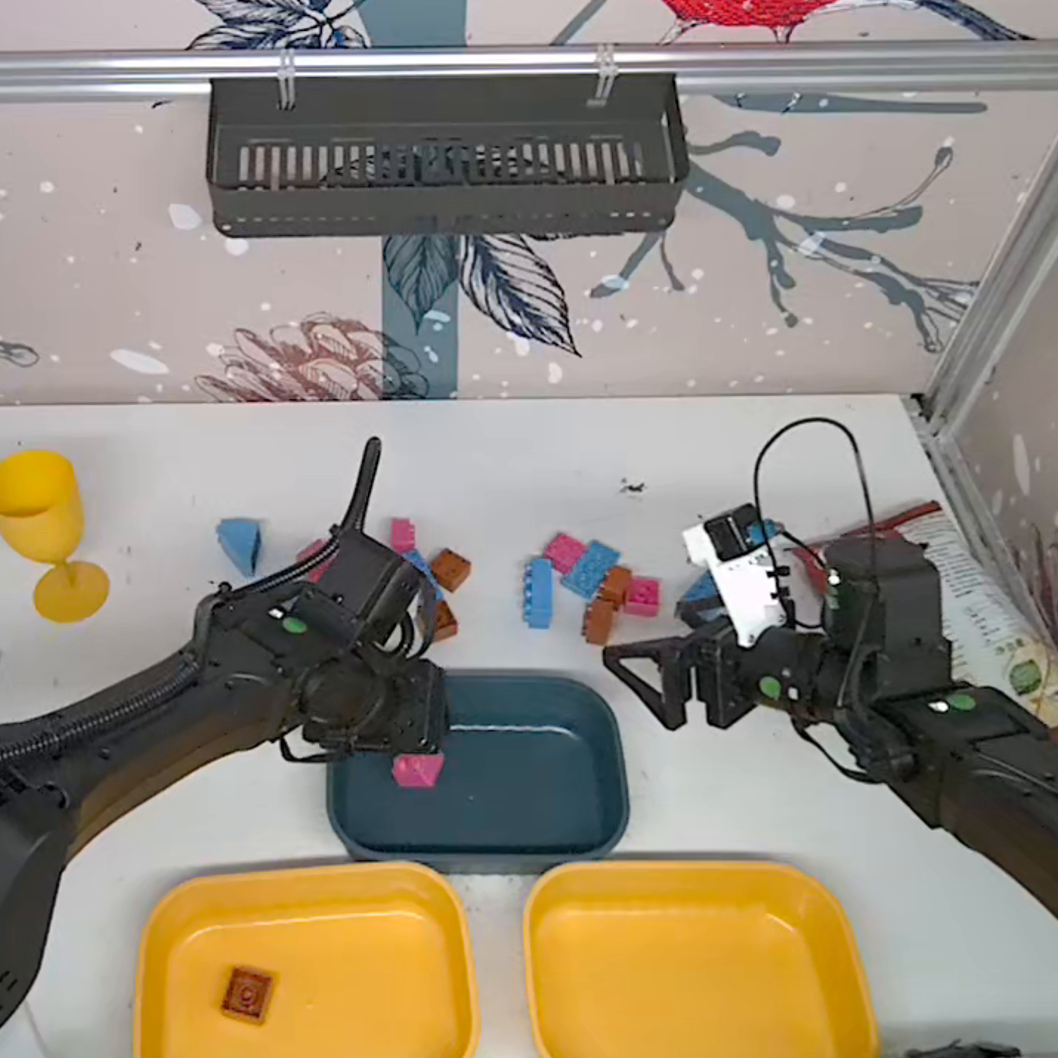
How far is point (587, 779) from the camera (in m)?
0.93
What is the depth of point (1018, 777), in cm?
56.3
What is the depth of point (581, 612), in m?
1.06
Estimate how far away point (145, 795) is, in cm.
55.8
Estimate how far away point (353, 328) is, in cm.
122.2
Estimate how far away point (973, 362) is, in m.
1.22
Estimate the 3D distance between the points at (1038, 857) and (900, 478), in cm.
73.4
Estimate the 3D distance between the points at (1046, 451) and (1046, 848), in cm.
72.4
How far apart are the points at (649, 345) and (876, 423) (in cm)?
27.6
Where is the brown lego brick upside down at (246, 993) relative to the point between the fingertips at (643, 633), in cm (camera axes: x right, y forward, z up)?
-30.9, -3.2, -26.9
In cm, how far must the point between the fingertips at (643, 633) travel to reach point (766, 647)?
11.8
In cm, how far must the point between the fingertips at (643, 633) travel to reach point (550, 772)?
17.6
